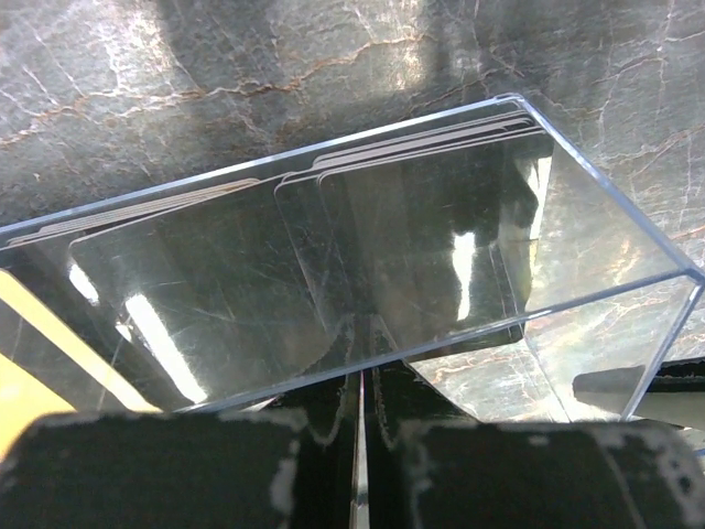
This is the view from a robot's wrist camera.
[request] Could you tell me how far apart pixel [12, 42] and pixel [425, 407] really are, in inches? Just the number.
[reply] 4
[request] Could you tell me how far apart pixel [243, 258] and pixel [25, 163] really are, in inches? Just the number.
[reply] 2
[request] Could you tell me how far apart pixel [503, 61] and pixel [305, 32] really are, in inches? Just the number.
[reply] 2
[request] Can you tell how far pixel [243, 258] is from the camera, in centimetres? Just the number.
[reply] 12
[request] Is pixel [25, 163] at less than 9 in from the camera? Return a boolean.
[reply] True
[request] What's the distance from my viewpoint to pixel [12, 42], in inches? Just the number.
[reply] 4
